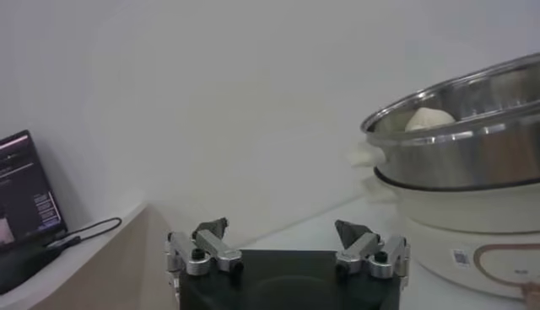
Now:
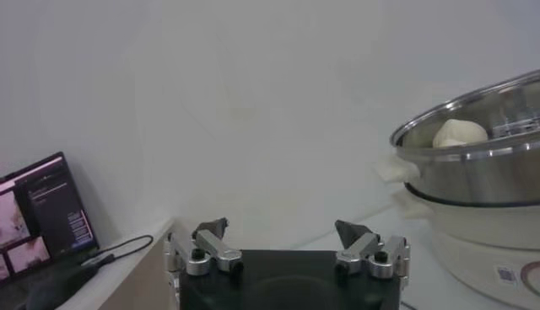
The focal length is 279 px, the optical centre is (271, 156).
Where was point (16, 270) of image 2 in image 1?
out of view
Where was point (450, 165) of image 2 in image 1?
[415, 149]
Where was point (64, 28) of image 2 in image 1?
out of view
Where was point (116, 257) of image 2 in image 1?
[82, 239]
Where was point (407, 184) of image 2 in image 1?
[375, 169]
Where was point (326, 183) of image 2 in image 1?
[302, 170]
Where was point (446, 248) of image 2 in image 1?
[410, 234]
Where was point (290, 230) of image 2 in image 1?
[265, 216]
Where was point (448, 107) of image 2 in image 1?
[420, 96]
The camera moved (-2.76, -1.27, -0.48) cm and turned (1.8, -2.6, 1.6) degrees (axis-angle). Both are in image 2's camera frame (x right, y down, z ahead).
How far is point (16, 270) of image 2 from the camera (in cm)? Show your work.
Same point in image 1: out of view, so can't triangulate
Depth by eye ≈ 67.1 cm
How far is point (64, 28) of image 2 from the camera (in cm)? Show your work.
Same point in image 1: out of view, so can't triangulate
Depth by eye ≈ 63.5 cm
